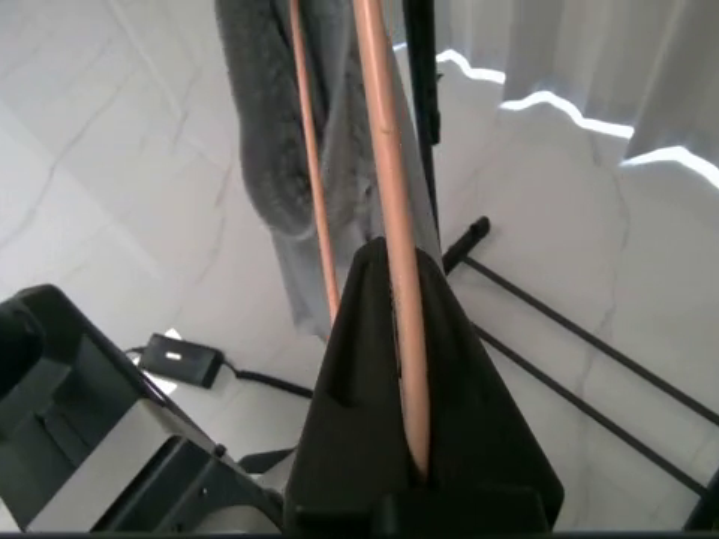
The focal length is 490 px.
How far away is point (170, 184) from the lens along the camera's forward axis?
1568mm

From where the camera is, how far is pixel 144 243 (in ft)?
4.754

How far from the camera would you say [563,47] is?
1.335 metres

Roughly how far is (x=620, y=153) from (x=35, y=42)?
8.272ft

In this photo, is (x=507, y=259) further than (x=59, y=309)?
Yes

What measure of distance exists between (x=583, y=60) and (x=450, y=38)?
471 mm

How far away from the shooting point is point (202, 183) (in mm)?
1551

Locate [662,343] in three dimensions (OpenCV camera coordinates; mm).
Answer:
(666, 163, 1065)

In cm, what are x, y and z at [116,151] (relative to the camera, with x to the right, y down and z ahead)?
(-87.3, -42.2, 169.9)

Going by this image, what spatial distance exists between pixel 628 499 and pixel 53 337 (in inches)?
39.76

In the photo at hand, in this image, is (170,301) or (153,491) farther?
(170,301)

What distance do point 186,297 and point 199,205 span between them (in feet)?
1.080

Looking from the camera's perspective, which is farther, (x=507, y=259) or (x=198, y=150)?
(x=198, y=150)

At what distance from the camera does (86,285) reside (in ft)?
4.588

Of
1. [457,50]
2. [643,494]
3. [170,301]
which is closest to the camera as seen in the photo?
[643,494]

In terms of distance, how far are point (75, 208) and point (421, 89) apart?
1.329 metres

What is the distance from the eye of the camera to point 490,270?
1.234 metres

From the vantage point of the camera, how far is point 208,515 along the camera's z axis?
382 millimetres

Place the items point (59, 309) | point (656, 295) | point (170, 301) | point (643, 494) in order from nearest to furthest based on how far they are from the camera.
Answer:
1. point (59, 309)
2. point (643, 494)
3. point (656, 295)
4. point (170, 301)

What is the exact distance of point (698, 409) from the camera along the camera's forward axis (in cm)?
98.2

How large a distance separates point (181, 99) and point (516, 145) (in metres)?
1.215

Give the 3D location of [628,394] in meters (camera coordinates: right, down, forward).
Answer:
(0.566, 0.264, 1.021)

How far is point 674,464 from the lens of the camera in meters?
0.940
